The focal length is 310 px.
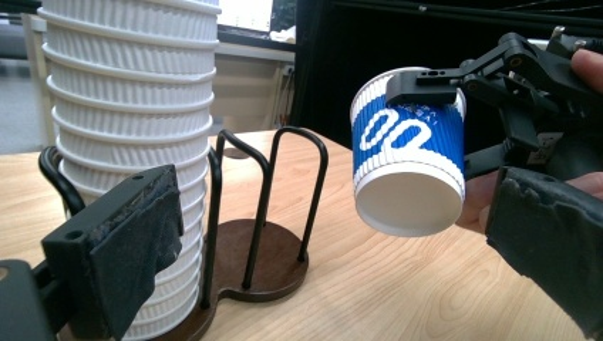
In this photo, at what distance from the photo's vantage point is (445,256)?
1.233 ft

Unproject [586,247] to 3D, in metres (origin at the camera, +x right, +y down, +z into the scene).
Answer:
(0.058, 0.016, 0.062)

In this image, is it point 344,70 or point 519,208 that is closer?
point 519,208

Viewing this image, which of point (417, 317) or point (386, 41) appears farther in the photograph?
point (386, 41)

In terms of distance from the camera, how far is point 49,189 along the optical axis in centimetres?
34.0

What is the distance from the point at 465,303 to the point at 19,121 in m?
2.590

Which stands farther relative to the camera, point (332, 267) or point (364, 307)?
point (332, 267)

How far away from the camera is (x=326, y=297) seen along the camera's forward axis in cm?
27.8

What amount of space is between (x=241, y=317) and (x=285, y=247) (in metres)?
0.085

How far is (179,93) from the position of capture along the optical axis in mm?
146

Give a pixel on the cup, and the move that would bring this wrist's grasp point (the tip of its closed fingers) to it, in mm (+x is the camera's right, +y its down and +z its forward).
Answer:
(408, 164), offset (44, -10, 41)

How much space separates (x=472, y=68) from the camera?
0.167 metres

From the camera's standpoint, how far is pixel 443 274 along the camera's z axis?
13.46 inches

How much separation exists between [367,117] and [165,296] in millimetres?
170

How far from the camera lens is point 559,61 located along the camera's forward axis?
0.533 feet

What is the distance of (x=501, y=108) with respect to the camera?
0.169m

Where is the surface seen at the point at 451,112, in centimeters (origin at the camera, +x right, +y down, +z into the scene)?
(8.7, -3.3, 17.7)

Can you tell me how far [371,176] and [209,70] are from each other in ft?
0.333
